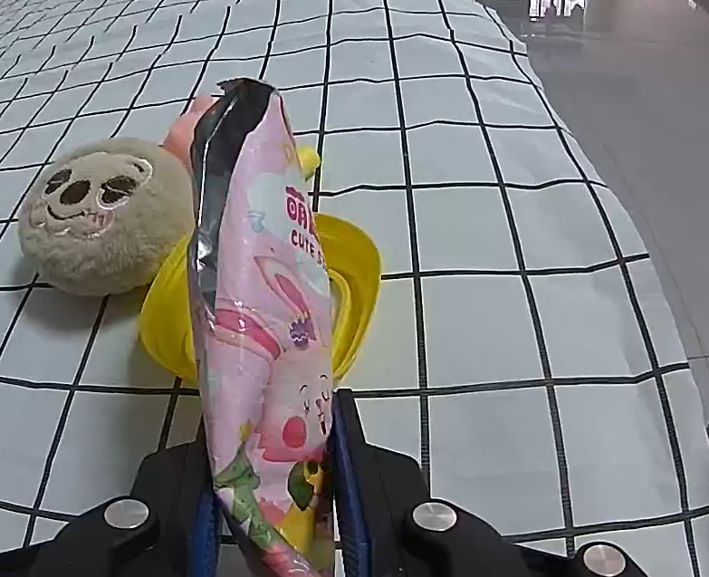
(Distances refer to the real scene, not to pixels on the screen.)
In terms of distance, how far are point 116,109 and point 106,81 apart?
51mm

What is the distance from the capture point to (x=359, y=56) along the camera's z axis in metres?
0.308

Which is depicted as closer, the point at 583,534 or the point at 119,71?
the point at 583,534

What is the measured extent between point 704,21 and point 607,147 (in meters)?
1.521

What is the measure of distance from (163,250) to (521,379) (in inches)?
4.87

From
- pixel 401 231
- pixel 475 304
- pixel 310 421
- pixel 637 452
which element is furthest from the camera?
pixel 401 231

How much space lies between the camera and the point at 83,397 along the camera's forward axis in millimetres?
169

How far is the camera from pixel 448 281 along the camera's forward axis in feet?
0.632

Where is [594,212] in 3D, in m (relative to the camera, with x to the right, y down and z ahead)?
(0.097, -0.030, 0.208)

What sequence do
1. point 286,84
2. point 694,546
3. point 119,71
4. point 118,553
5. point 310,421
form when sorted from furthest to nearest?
1. point 119,71
2. point 286,84
3. point 694,546
4. point 310,421
5. point 118,553

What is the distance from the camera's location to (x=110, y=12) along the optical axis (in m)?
0.436

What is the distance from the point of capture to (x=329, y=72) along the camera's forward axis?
30.0 centimetres

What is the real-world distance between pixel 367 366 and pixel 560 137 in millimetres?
155

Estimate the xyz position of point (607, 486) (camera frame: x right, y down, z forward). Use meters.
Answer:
(0.073, 0.055, 0.139)

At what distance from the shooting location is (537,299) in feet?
0.606

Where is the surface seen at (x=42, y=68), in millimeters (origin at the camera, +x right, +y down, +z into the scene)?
(-243, -177, 367)

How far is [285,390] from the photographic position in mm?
98

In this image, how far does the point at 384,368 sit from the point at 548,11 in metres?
2.445

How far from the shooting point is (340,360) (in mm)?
167

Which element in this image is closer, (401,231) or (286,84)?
(401,231)

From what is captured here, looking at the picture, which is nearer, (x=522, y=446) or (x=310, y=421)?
(x=310, y=421)

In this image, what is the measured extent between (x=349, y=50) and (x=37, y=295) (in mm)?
225

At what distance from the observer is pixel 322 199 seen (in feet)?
0.743
